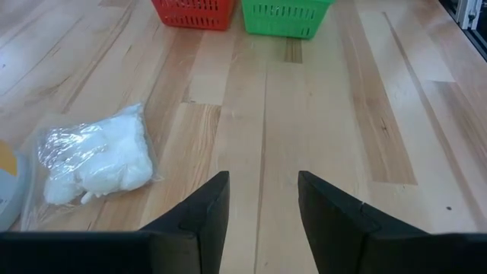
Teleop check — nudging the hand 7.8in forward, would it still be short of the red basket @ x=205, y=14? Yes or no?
yes
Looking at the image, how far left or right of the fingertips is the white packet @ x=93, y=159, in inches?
5.0in left
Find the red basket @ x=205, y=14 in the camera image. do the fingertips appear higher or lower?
lower
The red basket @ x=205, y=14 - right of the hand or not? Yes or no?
no
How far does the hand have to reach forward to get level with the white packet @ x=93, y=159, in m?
0.074m
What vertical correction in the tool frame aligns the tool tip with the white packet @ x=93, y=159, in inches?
0.9in down
